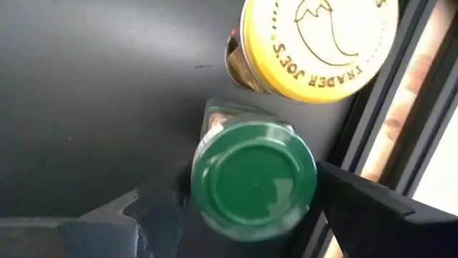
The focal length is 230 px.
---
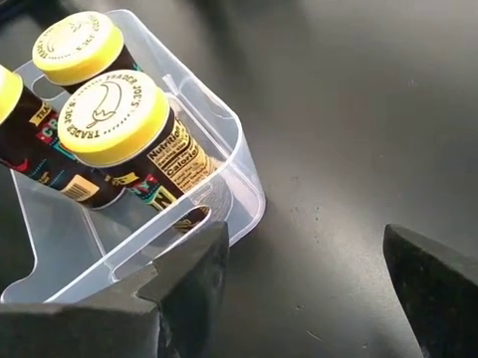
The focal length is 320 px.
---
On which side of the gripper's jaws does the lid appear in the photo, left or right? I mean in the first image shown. right
